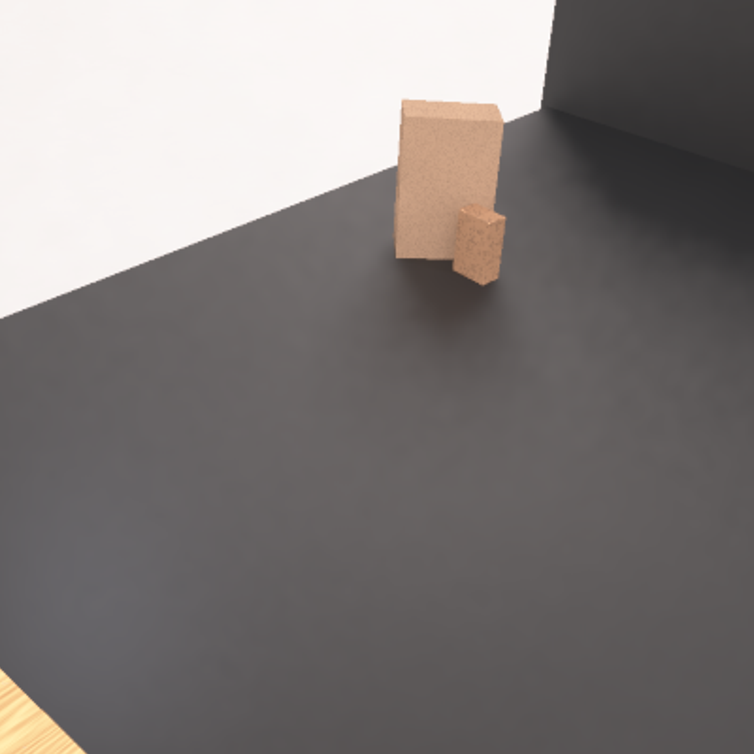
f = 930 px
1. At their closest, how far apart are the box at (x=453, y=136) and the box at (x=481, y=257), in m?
0.007 m.
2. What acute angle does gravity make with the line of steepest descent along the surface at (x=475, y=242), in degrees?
0°.
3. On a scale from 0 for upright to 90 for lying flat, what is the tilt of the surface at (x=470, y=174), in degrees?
0°.
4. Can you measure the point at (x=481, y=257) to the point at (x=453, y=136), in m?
0.127 m.
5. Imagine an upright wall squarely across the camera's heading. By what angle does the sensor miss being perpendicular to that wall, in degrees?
55°.
